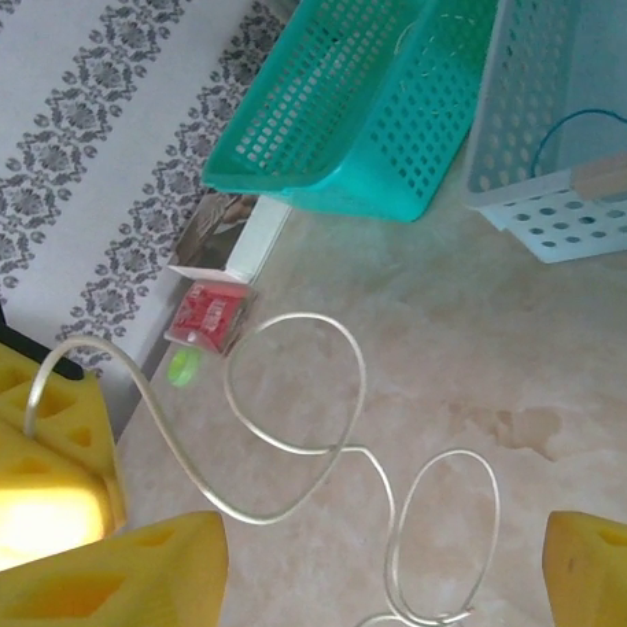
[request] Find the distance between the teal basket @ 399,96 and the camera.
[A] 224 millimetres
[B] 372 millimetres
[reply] B
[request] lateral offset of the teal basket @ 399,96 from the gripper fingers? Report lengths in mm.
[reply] right 12 millimetres
